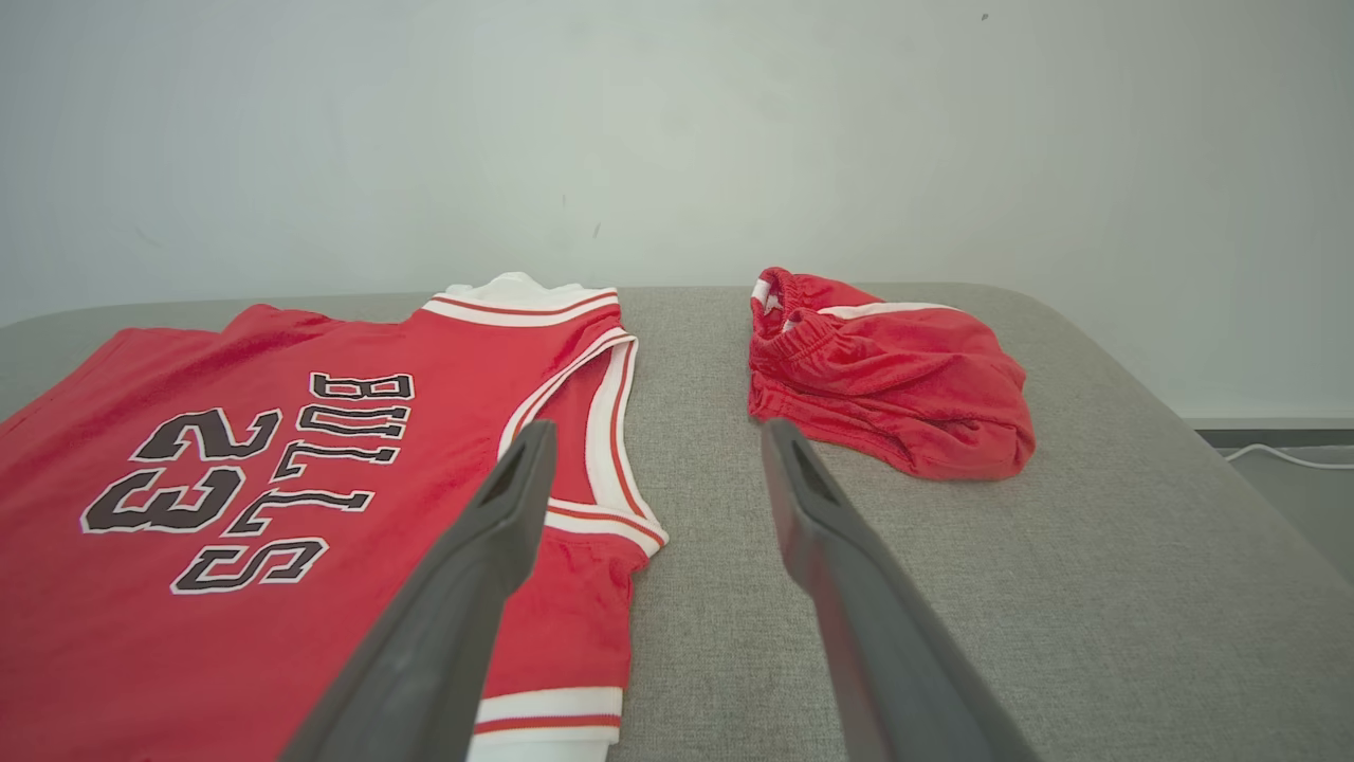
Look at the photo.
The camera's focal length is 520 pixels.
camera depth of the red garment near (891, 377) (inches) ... 11.0
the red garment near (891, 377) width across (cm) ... 15.0
